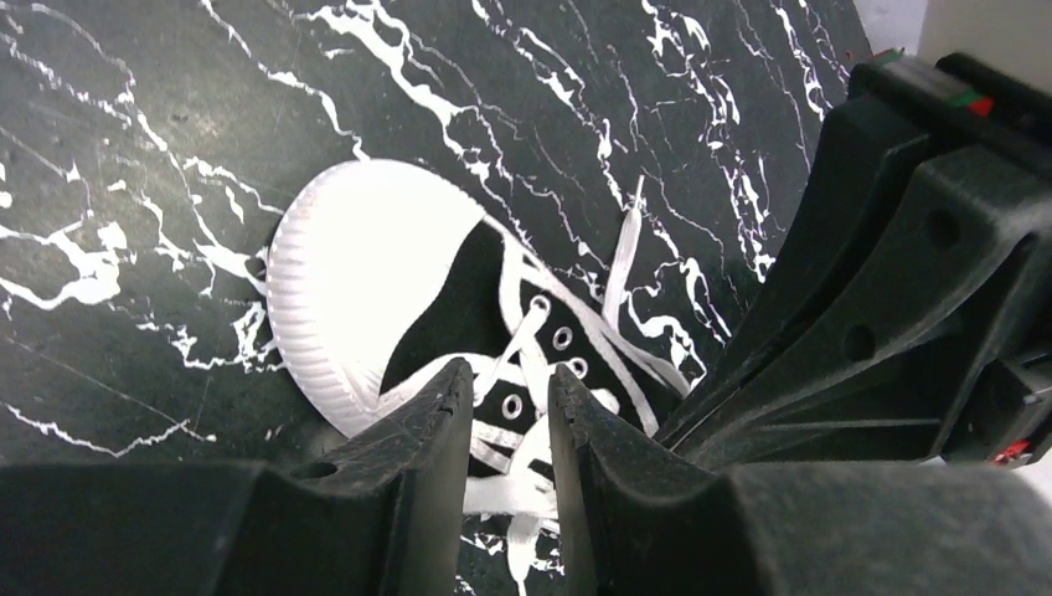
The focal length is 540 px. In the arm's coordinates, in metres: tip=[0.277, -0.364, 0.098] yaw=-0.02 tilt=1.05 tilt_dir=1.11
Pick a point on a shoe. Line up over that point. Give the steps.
Shoe: pixel (407, 286)
Going straight down, the gripper lands at: (388, 351)
Offset right in the picture ≈ -0.011 m (measured in the arm's xy plane; from this camera angle, the point appears right of the landing spot)
Offset up in the picture ≈ 0.024 m
Picture right, in the arm's axes = (cos(yaw), sin(yaw)) = (cos(-0.02), sin(-0.02)) = (1.000, -0.020)
Picture up, in the arm's axes = (-sin(yaw), cos(yaw)) = (0.020, 1.000)
Move = offset right * picture right + offset up * picture up = -0.011 * (1.000, -0.020) + 0.024 * (0.020, 1.000) = (-0.011, 0.024) m
Goal = tip + move = (0.277, -0.364) + (-0.011, 0.024) = (0.266, -0.340) m
Distance to move = sqrt((-0.011)^2 + 0.024^2) = 0.026 m
Already lined up (within 0.02 m)? 0.026 >= 0.02, so no
